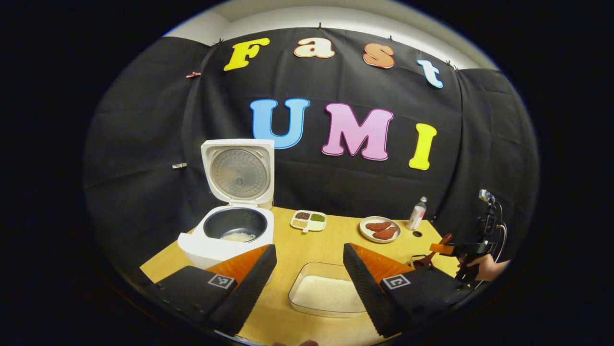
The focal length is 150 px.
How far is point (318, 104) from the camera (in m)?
0.696
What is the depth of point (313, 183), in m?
0.834
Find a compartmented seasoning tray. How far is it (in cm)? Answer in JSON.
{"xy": [308, 220], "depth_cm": 69.8}
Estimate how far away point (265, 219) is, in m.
0.451
